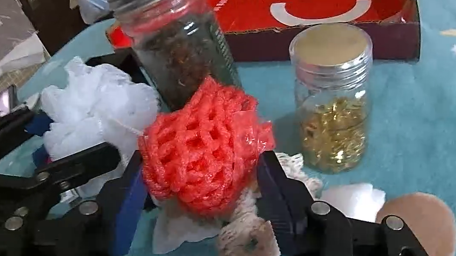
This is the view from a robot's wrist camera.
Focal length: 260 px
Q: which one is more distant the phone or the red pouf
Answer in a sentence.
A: The phone lies farther out.
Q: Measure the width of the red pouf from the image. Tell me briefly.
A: About 5.1 centimetres.
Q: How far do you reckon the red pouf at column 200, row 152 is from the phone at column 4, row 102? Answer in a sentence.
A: The distance is about 53.6 centimetres.
